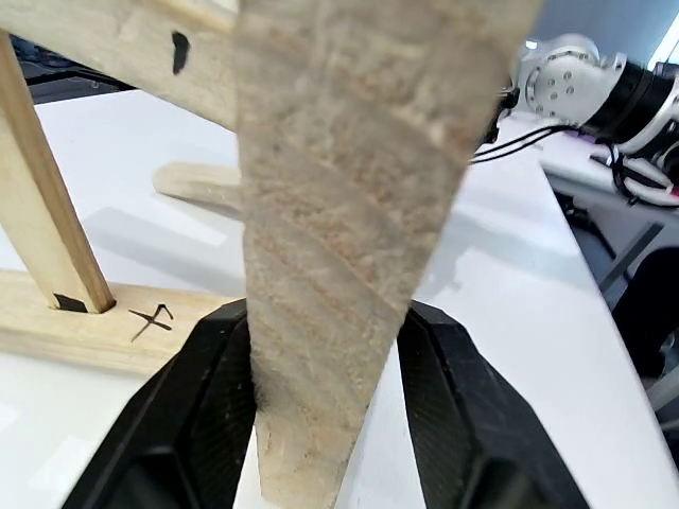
camera depth of the surface at (653, 85)	27cm
Euclidean distance the surface at (274, 174) to the surface at (481, 370)	5cm
extra camera distance the surface at (630, 89) compared to the surface at (274, 174)	21cm
the surface at (220, 371) to the surface at (47, 180) dist	12cm
distance camera to the surface at (220, 371)	6cm
farther from camera (the surface at (481, 370) vs the surface at (47, 180))	the surface at (47, 180)
the surface at (280, 312) camera distance	6cm
Euclidean the surface at (630, 89)–the surface at (280, 312)	37cm
